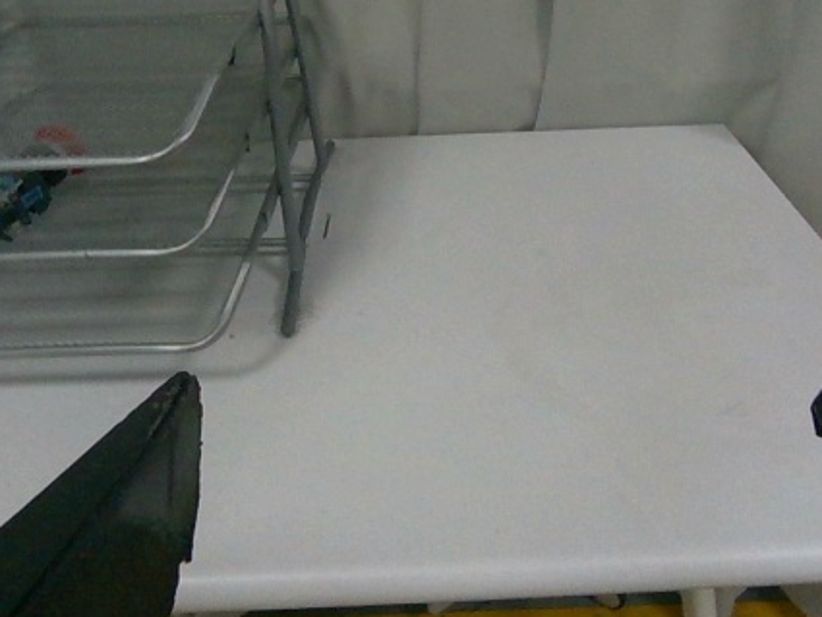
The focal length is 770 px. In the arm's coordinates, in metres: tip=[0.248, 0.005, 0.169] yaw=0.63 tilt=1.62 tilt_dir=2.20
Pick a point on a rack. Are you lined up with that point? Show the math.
Rack: pixel (277, 99)
Going straight down, the gripper lands: below the image
Error right in the image: about -0.109 m
Error up in the image: about 0.410 m
Image right, in the arm's axes = (cos(yaw), sin(yaw)) = (cos(0.63), sin(0.63)) = (0.808, 0.589)
Image up, in the arm's axes = (-sin(yaw), cos(yaw)) = (-0.589, 0.808)
Move = error right * image right + error up * image up = -0.109 * (0.808, 0.589) + 0.410 * (-0.589, 0.808) = (-0.330, 0.267) m
Target = tip + move = (0.248, 0.005) + (-0.330, 0.267) = (-0.082, 0.272) m
Length of the move = sqrt((-0.330)^2 + 0.267^2) = 0.424 m
Lined up (within 0.02 m)? 0.424 >= 0.02, so no
